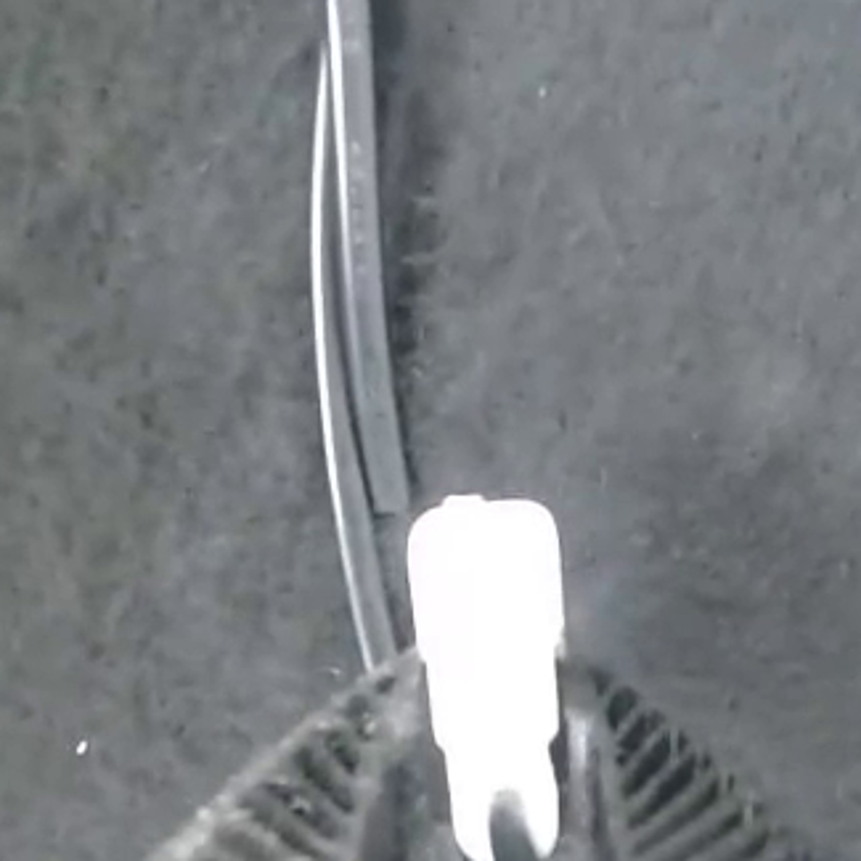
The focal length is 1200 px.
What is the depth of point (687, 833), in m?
0.10
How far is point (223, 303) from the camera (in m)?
0.14
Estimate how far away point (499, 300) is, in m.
0.15
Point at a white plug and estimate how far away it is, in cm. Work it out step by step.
Position in the image: (480, 557)
Opposite edges: (428, 684), (555, 677)
Span in pixels = sqrt((555 - 428)**2 + (684 - 677)**2) = 127 px
Actual span ~ 1.3 cm
Depth = focal length * actual span / span in pixels = 1200 * 1.3 / 127 = 12.3 cm
